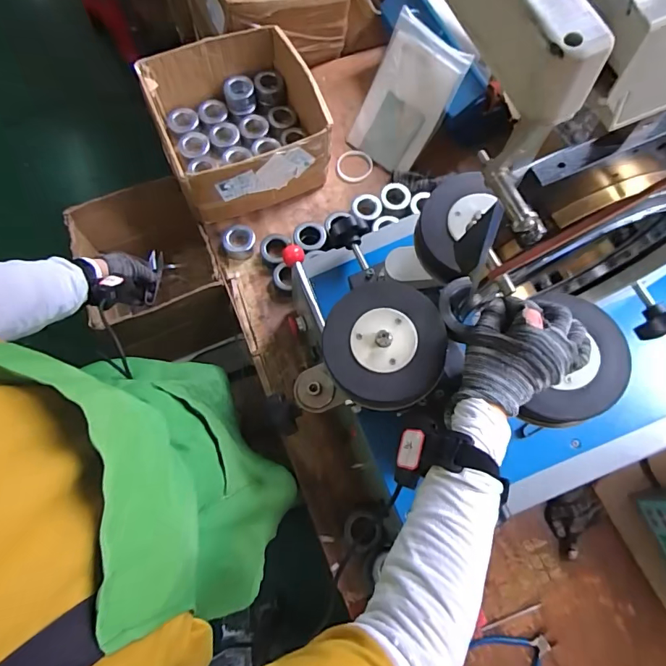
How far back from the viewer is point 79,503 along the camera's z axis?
0.854ft

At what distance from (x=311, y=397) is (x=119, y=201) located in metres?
0.755

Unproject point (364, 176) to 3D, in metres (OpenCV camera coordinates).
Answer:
(0.075, -0.372, 1.029)

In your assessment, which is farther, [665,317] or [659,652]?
[659,652]

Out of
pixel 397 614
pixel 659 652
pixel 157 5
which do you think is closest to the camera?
pixel 397 614

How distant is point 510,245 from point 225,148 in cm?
80.9

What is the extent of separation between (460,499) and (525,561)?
549 millimetres

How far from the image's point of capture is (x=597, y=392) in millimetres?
427

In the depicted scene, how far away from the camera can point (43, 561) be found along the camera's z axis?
0.228 m

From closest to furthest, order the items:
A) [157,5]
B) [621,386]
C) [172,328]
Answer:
[621,386], [172,328], [157,5]

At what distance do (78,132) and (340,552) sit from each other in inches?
89.88

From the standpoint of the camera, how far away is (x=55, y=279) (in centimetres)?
53.3

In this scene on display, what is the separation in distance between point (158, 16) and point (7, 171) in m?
1.111

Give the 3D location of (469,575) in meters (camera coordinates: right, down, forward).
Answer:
(0.101, 0.180, 0.321)

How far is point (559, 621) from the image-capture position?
744 mm

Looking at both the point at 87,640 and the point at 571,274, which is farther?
the point at 571,274

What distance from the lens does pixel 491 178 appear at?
0.837ft

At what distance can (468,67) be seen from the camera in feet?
2.819

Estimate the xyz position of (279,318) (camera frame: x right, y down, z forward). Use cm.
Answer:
(-11.1, -3.1, 90.3)

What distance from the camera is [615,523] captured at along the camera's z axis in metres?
0.785

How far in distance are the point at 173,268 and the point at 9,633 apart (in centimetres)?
112.4

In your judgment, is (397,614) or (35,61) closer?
(397,614)

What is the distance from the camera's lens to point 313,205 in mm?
998
